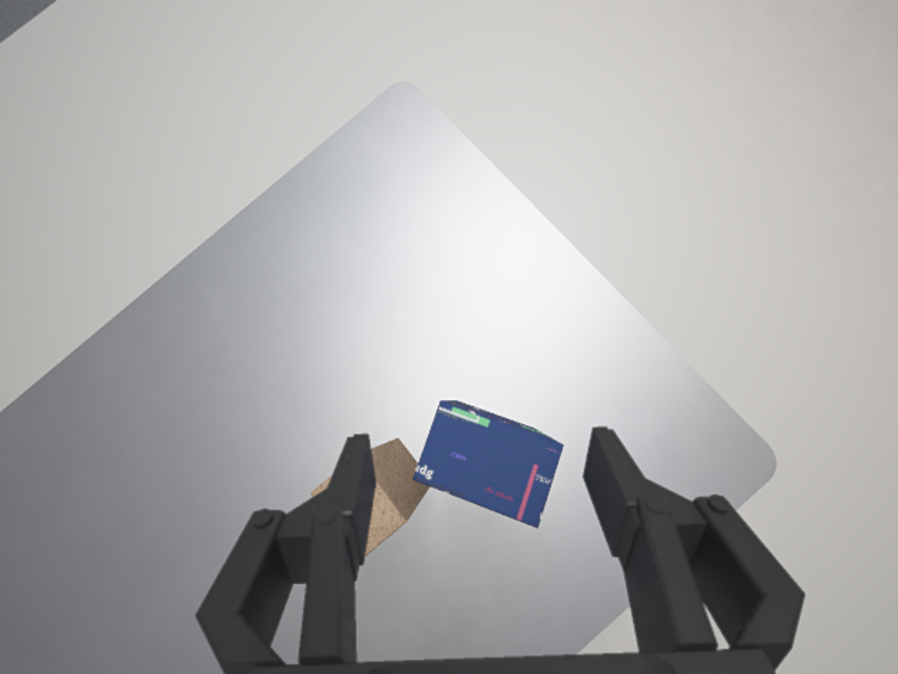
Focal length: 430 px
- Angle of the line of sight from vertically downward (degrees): 10
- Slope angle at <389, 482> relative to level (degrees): 90
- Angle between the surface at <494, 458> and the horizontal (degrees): 0
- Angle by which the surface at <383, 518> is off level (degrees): 0
